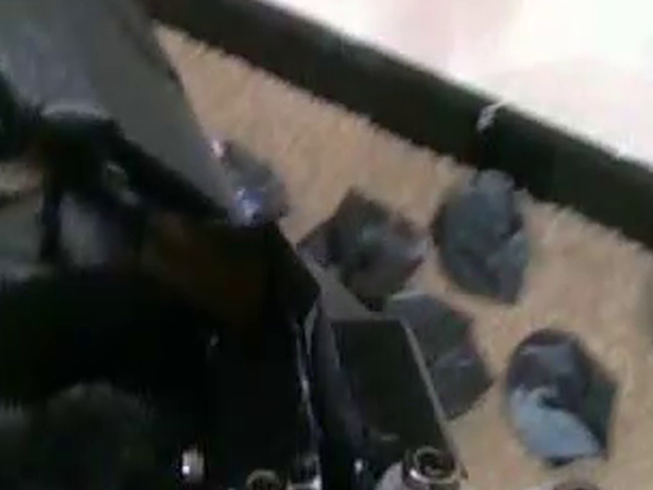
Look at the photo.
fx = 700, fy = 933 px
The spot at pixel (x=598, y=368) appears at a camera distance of 47.5 cm.
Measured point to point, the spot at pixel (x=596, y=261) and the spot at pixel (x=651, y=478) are 11.1 cm apart.
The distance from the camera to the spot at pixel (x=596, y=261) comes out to 50.3 cm.
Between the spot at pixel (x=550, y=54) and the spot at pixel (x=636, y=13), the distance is 5.3 cm.
